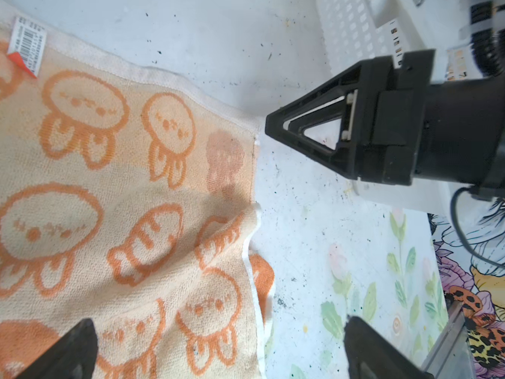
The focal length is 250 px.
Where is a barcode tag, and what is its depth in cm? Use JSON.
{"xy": [25, 51], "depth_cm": 15.4}
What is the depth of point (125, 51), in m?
0.189
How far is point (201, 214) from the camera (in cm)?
20.6
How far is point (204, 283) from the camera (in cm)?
20.0
